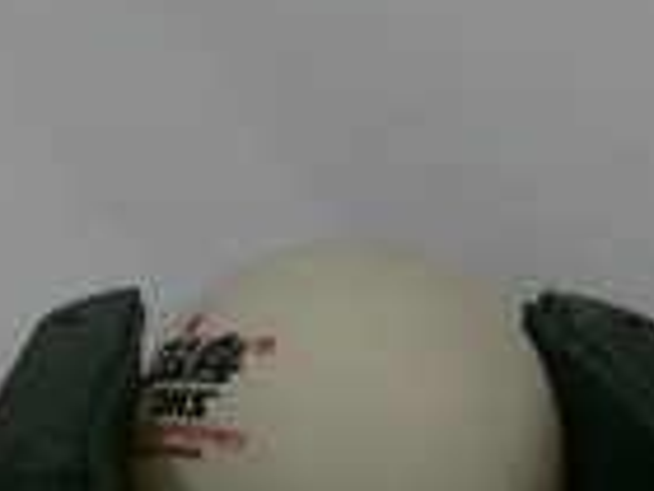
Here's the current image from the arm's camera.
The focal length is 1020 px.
- Please compare point (441,72) and point (249,306) and say which is nearer to the camera.
[A] point (249,306)
[B] point (441,72)
- A
- Find the depth of point (35,44).
[A] 13.8 centimeters
[B] 22.0 centimeters
[C] 35.2 centimeters
[D] 8.6 centimeters
- A
- From where this photo was taken, how far away is point (161,7)?
[A] 23.4 centimeters
[B] 14.2 centimeters
- B
- Need depth of point (441,189) from the camera.
[A] 40.5 centimeters
[B] 13.2 centimeters
[C] 71.0 centimeters
[D] 23.1 centimeters
- B
- Measure point (301,16) to point (249,306), straight line.
[A] 20.8 centimeters
[B] 5.1 centimeters
[C] 8.1 centimeters
[D] 13.0 centimeters
- C
